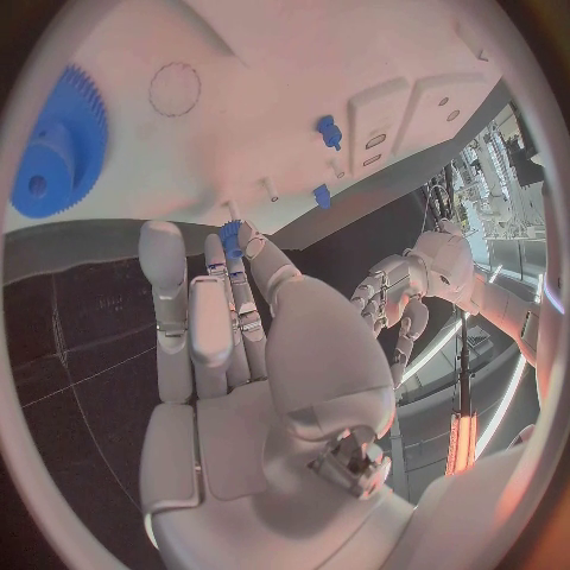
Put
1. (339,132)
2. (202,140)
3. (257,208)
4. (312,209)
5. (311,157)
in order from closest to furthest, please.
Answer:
(202,140), (339,132), (311,157), (257,208), (312,209)

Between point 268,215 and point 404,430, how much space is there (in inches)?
134.28

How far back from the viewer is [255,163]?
114 millimetres

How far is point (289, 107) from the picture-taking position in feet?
0.248

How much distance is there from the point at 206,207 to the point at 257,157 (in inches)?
2.42

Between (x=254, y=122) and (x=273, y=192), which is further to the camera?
(x=273, y=192)

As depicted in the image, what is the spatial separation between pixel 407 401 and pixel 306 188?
12.318ft

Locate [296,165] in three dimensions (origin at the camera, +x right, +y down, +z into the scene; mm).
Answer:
(16, -92, 138)

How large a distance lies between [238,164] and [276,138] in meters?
0.032

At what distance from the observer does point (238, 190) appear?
13.6 cm

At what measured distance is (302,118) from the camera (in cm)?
8.7

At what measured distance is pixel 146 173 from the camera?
6.7cm

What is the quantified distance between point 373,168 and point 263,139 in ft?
0.610

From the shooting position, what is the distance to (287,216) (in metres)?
0.267

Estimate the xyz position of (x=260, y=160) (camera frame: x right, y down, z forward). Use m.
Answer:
(-0.016, -0.079, 0.113)

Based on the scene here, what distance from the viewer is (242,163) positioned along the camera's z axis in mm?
107

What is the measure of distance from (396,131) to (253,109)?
0.157m

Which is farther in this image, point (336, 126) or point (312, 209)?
point (312, 209)

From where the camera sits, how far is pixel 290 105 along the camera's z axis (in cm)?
7.4

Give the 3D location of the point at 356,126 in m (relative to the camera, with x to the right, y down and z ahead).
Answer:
(0.063, -0.105, 0.099)

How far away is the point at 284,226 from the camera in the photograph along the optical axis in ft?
1.009

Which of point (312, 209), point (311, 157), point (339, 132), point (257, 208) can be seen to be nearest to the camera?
point (339, 132)
